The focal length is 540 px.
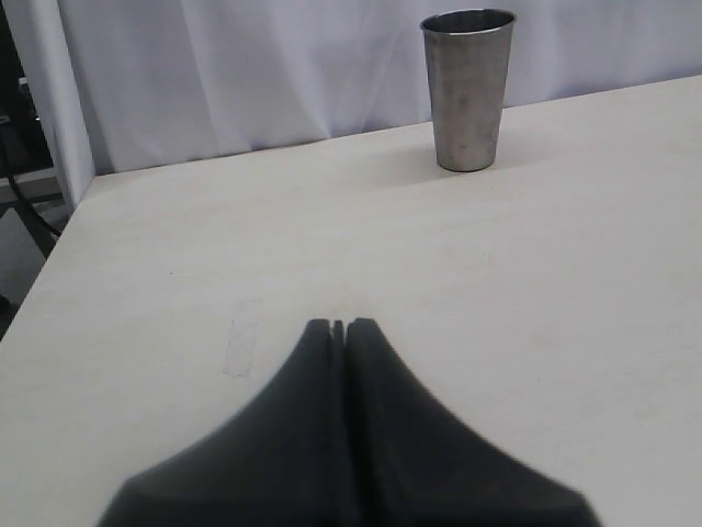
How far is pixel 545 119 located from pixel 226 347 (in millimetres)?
472

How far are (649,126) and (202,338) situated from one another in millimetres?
517

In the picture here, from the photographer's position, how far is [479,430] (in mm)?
305

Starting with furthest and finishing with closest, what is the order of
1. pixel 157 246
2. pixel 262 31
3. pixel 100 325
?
pixel 262 31 > pixel 157 246 > pixel 100 325

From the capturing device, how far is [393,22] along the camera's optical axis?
626 mm

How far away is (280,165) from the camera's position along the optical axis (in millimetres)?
638

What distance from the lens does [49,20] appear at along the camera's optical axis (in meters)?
0.561

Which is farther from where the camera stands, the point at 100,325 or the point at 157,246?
the point at 157,246

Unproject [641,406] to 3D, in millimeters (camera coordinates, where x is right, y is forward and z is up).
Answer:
(163, 305, -94)

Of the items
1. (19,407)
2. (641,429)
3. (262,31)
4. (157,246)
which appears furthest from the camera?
(262,31)

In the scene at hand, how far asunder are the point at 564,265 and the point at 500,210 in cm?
9.3

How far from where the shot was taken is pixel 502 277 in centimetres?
41.5

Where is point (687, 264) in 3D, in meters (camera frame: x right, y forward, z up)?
(0.248, 0.401, -0.018)

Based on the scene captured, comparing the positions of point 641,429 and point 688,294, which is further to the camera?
point 688,294

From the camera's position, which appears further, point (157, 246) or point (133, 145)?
point (133, 145)

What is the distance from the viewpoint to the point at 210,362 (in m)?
0.377

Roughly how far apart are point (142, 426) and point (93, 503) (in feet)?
0.163

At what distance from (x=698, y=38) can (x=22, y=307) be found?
0.814 m

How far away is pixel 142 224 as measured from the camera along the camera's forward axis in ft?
1.829

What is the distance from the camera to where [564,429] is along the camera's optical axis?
11.79 inches

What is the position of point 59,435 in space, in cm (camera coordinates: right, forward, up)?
(-18.1, 34.1, -12.3)

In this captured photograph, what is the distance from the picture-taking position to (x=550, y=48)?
2.196ft

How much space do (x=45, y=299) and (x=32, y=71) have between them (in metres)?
0.266
